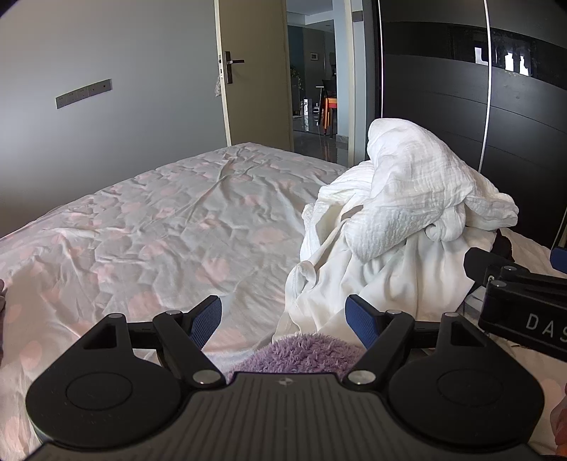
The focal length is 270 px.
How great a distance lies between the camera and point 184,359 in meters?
0.067

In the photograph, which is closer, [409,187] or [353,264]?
[409,187]

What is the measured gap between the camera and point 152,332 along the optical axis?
0.085m

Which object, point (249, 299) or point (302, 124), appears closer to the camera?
point (249, 299)

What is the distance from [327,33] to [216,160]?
19.528 ft

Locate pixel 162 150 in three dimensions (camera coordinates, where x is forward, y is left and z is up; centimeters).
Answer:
(177.4, 92.4, 64.5)

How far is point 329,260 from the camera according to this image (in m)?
0.355

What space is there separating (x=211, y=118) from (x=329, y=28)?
16.805 feet

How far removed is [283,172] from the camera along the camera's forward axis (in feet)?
3.110

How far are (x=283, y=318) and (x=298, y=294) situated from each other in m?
0.043

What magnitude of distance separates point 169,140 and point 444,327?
6.807 feet

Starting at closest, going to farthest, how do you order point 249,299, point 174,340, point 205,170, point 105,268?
point 174,340, point 249,299, point 105,268, point 205,170

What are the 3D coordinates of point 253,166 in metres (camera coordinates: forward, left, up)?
(1.019, 0.121, 0.276)

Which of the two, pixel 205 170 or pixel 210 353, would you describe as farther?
pixel 205 170

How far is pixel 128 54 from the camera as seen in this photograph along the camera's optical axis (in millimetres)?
1314

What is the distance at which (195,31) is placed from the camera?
149.2 cm

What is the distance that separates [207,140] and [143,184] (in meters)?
1.085

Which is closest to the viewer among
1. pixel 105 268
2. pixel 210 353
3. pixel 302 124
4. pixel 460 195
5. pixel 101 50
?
pixel 460 195

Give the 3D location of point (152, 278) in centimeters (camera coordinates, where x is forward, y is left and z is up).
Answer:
(48.3, 26.6, -8.5)

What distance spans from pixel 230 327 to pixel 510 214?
0.462 metres

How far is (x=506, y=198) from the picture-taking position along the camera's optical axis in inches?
11.60

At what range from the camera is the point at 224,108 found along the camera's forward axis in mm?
1761

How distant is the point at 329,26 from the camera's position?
182.59 inches
